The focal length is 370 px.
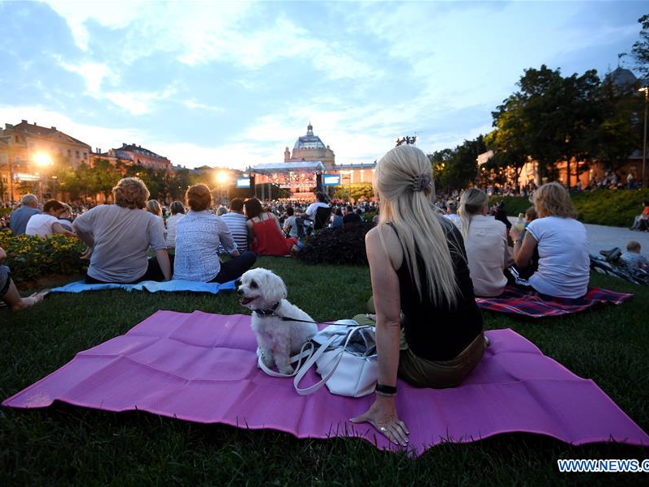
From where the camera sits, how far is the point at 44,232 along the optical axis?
7.26 m

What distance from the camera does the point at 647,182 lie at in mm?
28882

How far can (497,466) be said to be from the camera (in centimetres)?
175

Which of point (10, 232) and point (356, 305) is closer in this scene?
point (356, 305)

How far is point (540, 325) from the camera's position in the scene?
12.6 feet

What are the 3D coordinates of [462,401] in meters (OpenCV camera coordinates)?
(0.82, 0.94, 2.21)

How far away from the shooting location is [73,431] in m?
1.99

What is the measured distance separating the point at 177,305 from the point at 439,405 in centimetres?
323

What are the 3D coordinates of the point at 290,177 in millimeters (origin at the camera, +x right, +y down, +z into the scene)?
(-4374, -8504, 47365)

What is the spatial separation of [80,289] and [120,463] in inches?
144

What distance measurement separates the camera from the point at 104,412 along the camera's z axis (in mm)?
2087

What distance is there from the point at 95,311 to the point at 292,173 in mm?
45214

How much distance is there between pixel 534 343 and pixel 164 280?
468 centimetres

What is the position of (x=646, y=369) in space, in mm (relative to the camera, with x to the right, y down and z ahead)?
(2315, 905, 2690)

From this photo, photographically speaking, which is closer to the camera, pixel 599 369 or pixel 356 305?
pixel 599 369

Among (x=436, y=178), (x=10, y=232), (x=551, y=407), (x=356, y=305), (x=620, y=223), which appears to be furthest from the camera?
(x=436, y=178)

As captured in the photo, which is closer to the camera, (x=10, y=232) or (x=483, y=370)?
(x=483, y=370)

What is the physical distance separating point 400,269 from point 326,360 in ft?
3.10

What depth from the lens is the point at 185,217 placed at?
16.5ft

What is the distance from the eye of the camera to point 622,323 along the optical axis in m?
3.76

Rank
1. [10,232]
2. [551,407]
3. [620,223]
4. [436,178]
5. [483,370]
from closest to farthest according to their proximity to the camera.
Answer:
[551,407], [483,370], [10,232], [620,223], [436,178]

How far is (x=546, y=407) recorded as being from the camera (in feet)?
6.89

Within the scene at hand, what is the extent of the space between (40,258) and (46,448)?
16.4 feet
